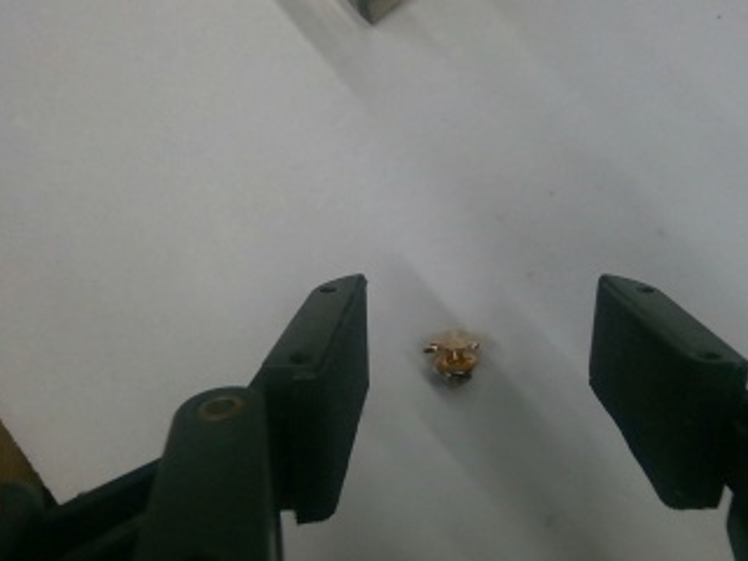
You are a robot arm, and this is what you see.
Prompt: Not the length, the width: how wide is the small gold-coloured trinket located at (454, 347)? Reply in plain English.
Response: Roughly 0.012 m.

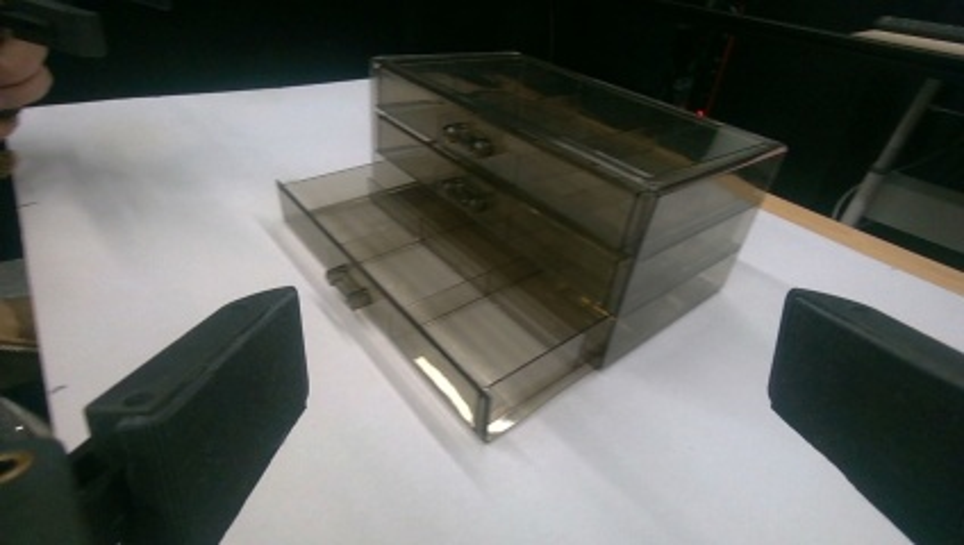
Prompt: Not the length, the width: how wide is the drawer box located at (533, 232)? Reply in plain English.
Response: Roughly 0.249 m.

